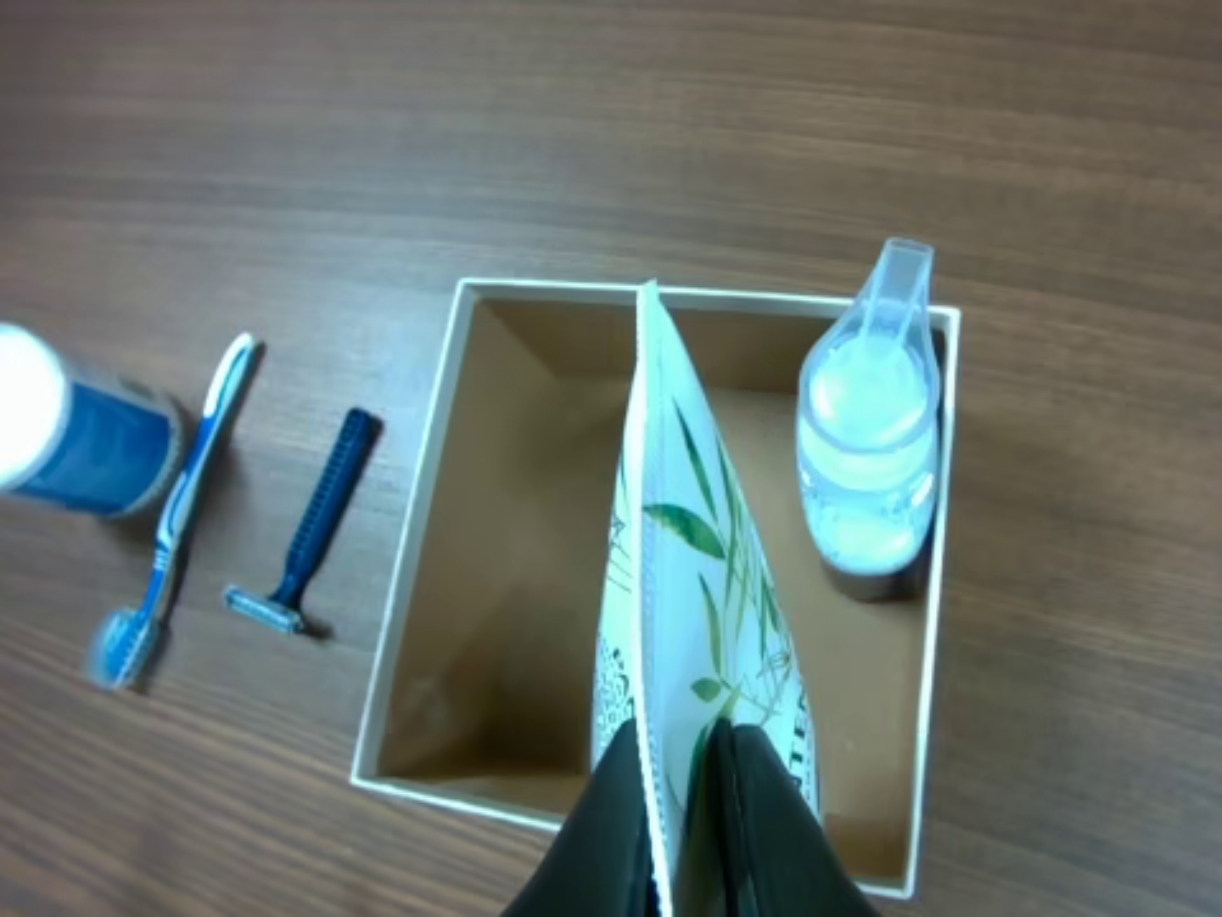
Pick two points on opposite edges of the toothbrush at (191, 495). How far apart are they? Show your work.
Real span ~ 18.9 cm
Edges: (104, 688), (261, 345)
Span in the image = sqrt((261 - 104)**2 + (688 - 345)**2) = 377 px
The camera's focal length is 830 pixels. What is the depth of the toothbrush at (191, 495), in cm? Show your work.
Distance = focal length * real span / span in the image = 830 * 18.9 / 377 = 41.6 cm
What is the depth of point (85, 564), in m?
0.431
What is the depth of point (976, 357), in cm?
37.5
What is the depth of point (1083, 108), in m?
0.395
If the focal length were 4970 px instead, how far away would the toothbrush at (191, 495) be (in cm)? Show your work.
Distance = focal length * real span / span in the image = 4970 * 18.9 / 377 = 249.2 cm
